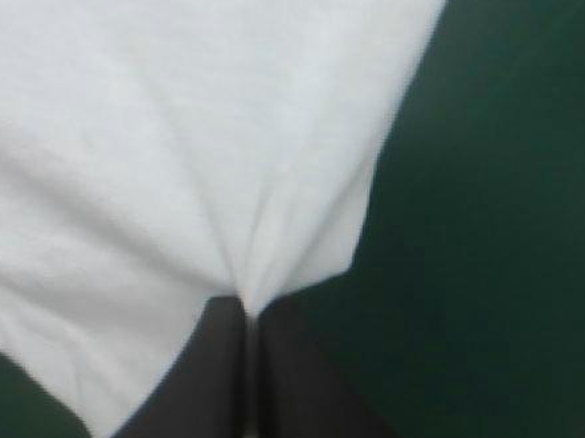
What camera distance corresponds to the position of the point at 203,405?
8.2 cm

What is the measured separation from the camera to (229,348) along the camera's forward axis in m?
0.096

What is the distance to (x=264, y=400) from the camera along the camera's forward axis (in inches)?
3.98

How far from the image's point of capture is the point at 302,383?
0.088 meters

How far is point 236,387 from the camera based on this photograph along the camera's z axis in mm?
91

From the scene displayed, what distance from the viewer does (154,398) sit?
83mm

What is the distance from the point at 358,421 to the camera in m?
0.080

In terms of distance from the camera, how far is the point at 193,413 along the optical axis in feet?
0.263
